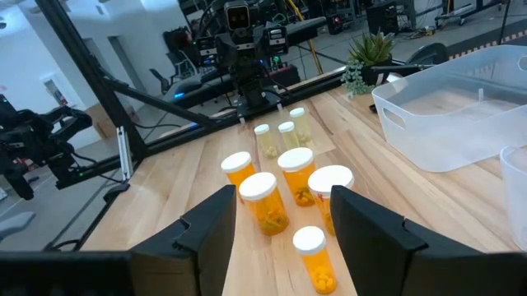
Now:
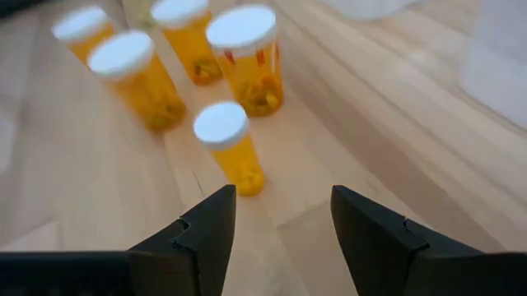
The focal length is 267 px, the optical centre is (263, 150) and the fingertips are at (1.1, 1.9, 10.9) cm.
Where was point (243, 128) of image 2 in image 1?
[322, 244]
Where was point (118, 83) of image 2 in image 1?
[251, 202]
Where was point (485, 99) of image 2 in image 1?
out of view
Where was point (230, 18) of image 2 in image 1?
[324, 172]
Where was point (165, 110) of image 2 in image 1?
[275, 221]
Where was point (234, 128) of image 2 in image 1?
[317, 243]
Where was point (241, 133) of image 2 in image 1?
[321, 247]
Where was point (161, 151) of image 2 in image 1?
[268, 248]
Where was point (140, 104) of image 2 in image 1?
[261, 216]
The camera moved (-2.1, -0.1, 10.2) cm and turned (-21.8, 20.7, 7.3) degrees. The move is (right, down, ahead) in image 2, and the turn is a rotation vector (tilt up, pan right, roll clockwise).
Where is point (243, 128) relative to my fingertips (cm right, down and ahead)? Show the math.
Match in image 1: (322, 244)
Lens distortion: small
Corrected for the turn = (322, 244) rotated by (21.8, -20.7, -7.3) degrees = (227, 136)
Disparity in x = 227 - 243 = -16 px
Pixels from centre = 227 - 263 = -36 px
Depth = (focal length * move right - pixels from centre * move ahead) / disparity = (267 * (-2.1) - (-36) * 10.2) / (-16) = (-560.7 - (-367.2)) / (-16) = -193.5 / (-16) = 12.1 cm
Right of the camera = (x - centre x) * depth / focal length = (243 - 263) * 12.1 / 267 = -0.9 cm
Down from the camera = (y - centre y) * depth / focal length = (128 - 150) * 12.1 / 267 = -1.0 cm
From the fingertips = (right, down, depth) - fingertips = (-0.9, -1.0, 12.1) - (1.1, 1.9, 10.9) = (-2.0, -2.9, 1.2) cm
Between the fingers? no
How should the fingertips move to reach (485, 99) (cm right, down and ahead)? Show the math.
Match in image 1: out of view, so can't triangulate
Depth: about 16.8 cm
Right of the camera: about 14.2 cm
Down from the camera: about -3.3 cm
From the fingertips = (right, down, depth) - fingertips = (14.2, -3.3, 16.8) - (1.1, 1.9, 10.9) = (13.1, -5.2, 5.9) cm
Between the fingers? no
